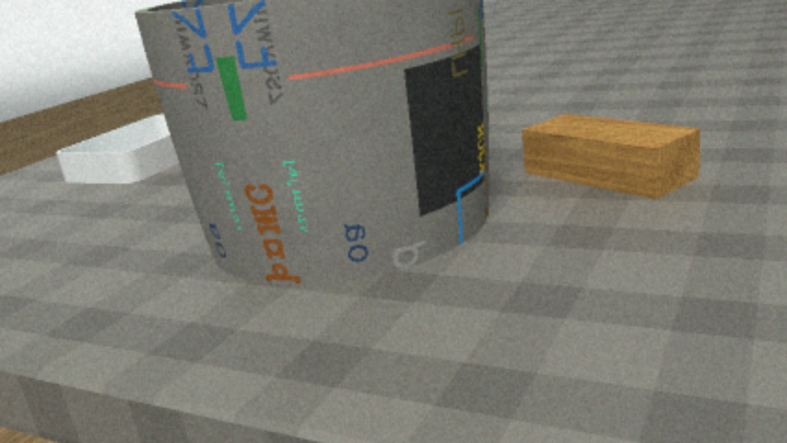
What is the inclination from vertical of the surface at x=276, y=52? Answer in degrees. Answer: 2 degrees.
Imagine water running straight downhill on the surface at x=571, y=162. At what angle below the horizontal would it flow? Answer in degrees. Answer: 90 degrees.
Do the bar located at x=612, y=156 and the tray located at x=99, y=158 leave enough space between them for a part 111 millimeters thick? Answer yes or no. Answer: Yes.
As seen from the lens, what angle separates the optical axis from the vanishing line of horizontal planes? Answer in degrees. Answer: 21 degrees.
